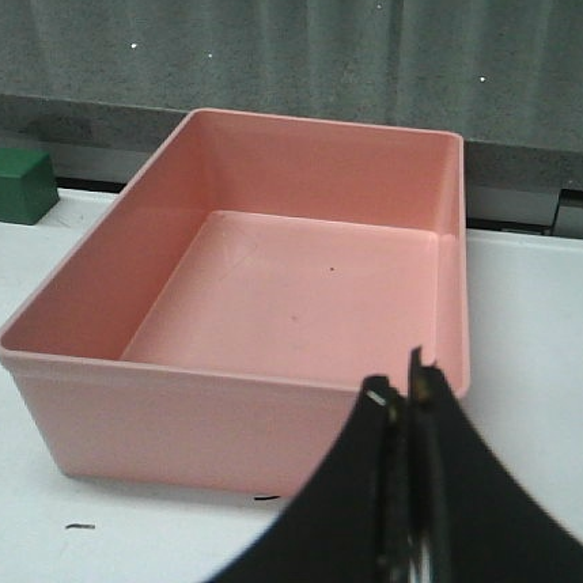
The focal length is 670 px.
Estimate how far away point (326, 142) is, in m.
0.588
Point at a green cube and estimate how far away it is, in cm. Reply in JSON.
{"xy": [14, 189], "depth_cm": 58.1}
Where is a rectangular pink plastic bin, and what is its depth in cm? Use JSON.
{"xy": [277, 257], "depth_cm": 57.8}
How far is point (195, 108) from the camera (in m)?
0.611
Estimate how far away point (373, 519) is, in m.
0.072
